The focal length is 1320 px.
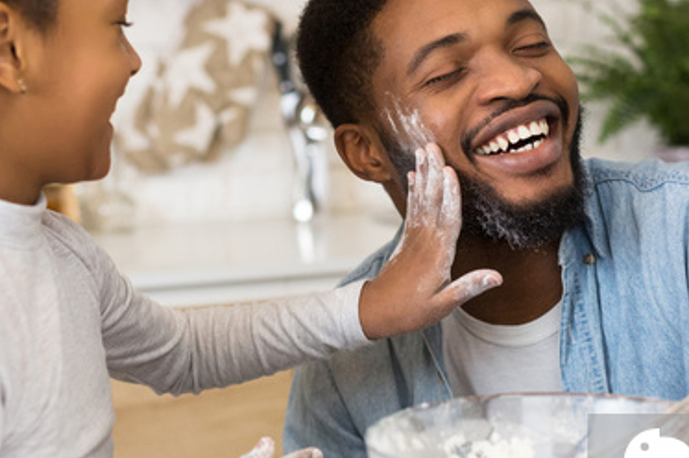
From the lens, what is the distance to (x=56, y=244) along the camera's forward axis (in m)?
1.13

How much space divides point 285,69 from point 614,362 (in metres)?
1.58

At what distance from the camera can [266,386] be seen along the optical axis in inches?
90.9

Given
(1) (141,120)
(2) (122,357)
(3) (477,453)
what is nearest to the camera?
(3) (477,453)

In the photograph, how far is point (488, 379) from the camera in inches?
56.5

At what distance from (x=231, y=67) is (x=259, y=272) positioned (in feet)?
2.19

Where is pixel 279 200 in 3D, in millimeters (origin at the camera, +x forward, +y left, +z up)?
(2945, 145, 64)

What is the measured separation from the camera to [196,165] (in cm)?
287

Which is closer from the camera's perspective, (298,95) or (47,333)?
(47,333)

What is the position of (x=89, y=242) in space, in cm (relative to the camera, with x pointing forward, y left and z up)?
(121, 23, -1)

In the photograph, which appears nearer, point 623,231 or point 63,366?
point 63,366

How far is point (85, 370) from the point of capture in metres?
1.07

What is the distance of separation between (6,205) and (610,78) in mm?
2082

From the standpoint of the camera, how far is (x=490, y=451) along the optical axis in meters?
0.99

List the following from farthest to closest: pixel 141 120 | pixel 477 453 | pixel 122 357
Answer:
pixel 141 120 → pixel 122 357 → pixel 477 453

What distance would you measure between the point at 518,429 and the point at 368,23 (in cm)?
63

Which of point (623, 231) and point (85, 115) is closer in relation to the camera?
point (85, 115)

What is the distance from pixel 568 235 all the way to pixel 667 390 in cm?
19

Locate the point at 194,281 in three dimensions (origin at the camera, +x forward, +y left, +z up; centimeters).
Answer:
(225, 26, -9)

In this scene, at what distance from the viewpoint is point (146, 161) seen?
2804 mm

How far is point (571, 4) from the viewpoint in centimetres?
315

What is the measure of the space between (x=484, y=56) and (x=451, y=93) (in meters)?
0.05

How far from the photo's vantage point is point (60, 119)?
1.08 metres
